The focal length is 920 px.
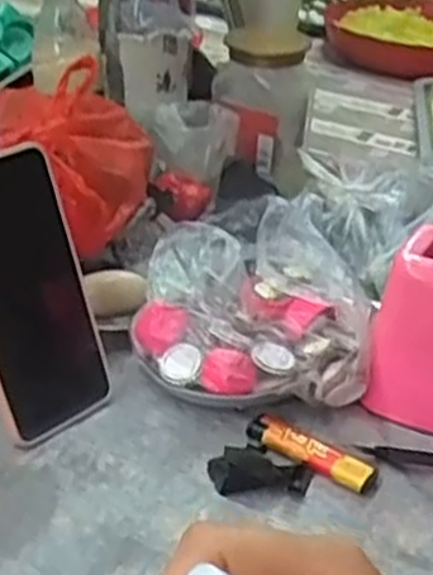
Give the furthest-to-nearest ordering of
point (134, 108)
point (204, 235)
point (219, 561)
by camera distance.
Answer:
point (134, 108)
point (204, 235)
point (219, 561)

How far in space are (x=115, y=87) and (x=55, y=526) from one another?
1.422 ft

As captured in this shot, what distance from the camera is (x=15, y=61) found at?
3.013 ft

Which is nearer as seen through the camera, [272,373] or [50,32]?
[272,373]

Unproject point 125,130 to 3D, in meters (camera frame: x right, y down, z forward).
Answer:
(-0.065, -0.111, 0.676)

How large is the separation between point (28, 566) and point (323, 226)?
1.220ft

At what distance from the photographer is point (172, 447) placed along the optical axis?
534mm

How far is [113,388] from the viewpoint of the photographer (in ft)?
1.890

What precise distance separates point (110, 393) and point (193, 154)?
0.255 m

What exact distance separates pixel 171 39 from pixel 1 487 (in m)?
0.421

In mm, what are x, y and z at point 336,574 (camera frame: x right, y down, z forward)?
(33, 78, 244)

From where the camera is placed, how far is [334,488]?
51.0 centimetres

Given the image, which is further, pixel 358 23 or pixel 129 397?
pixel 358 23

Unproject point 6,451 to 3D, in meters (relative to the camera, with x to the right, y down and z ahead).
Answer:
(-0.122, 0.096, 0.525)

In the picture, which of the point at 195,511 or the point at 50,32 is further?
the point at 50,32

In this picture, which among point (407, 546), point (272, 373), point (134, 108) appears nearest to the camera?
point (407, 546)

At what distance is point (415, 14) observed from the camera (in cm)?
122.3

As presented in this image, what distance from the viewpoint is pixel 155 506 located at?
19.47 inches

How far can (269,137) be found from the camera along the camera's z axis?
0.775 meters

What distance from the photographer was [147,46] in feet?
2.516

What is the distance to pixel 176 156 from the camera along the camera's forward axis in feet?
2.487

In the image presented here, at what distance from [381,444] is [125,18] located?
1.409ft

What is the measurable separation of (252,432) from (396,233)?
0.243m
